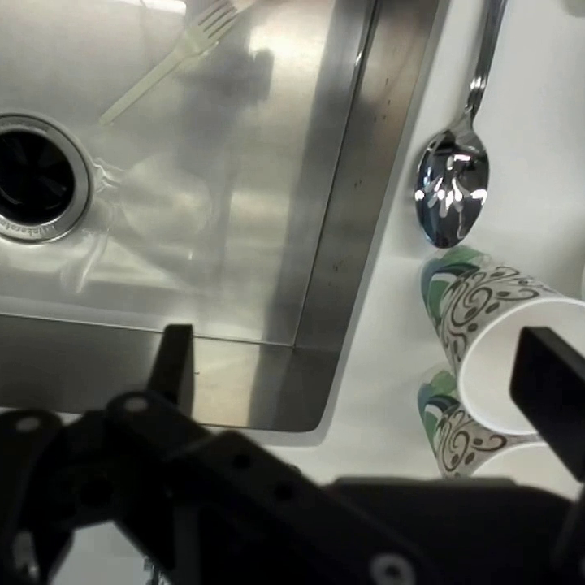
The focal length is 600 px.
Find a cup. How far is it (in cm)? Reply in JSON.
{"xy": [487, 301], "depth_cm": 33.6}
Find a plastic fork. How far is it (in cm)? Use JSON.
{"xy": [202, 33], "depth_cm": 50.5}
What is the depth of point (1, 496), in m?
0.09
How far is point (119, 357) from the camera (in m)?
0.59
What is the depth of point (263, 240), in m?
0.59
